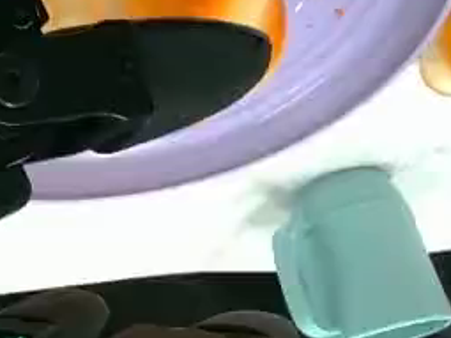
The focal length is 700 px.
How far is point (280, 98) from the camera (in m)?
0.277
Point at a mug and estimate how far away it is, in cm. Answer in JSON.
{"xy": [359, 282], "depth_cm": 37.7}
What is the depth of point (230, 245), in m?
0.477
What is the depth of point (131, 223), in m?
0.407
